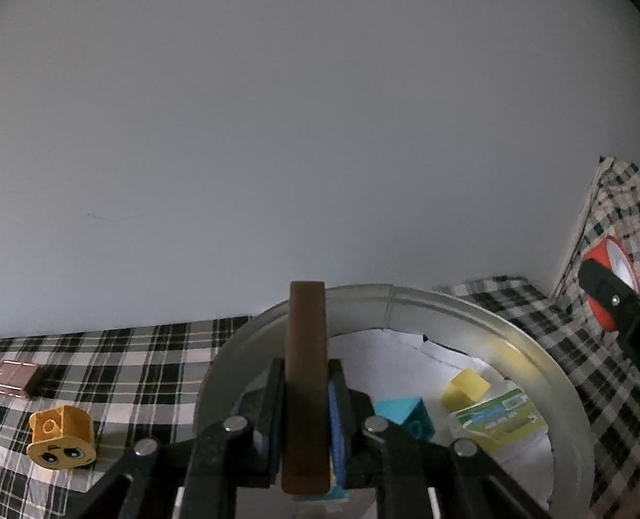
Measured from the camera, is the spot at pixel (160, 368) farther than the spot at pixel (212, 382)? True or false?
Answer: True
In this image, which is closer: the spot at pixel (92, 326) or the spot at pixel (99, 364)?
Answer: The spot at pixel (99, 364)
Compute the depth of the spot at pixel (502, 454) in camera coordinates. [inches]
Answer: 5.2 inches
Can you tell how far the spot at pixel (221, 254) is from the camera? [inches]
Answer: 11.1 inches
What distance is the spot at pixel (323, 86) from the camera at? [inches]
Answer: 9.4 inches
